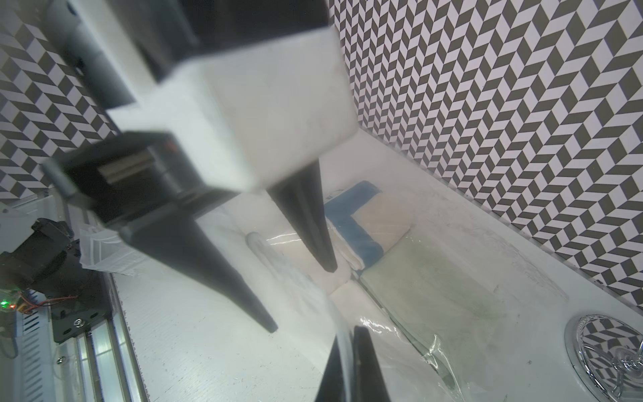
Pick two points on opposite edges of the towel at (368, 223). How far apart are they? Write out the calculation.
Actual size ≈ 17.4 cm
Edges: (342, 191), (388, 249)
Size in pixels = √((388 - 342)² + (249 - 191)²) = 74 px
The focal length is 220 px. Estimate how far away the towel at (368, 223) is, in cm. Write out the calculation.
Depth = focal length × actual size / size in pixels = 220 × 17.4 / 74 = 51.7 cm
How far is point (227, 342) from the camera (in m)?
0.356
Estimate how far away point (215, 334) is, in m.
0.362
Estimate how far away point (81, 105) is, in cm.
51.7
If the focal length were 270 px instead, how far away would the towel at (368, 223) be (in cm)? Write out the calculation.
Depth = focal length × actual size / size in pixels = 270 × 17.4 / 74 = 63.5 cm
